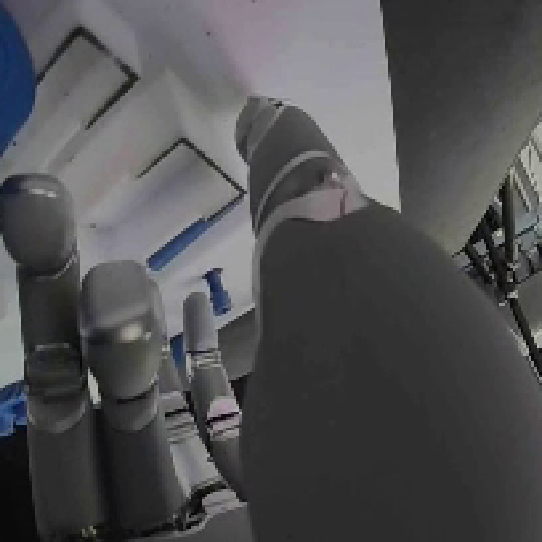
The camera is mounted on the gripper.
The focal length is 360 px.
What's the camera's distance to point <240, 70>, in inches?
Roughly 4.1 inches.
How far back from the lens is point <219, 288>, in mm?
203 millimeters from the camera.
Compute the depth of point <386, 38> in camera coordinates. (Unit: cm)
Close to 11.6 centimeters.
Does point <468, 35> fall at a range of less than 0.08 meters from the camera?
No
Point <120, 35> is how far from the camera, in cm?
Around 7.5 centimeters.
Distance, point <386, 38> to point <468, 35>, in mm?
~51 millimeters
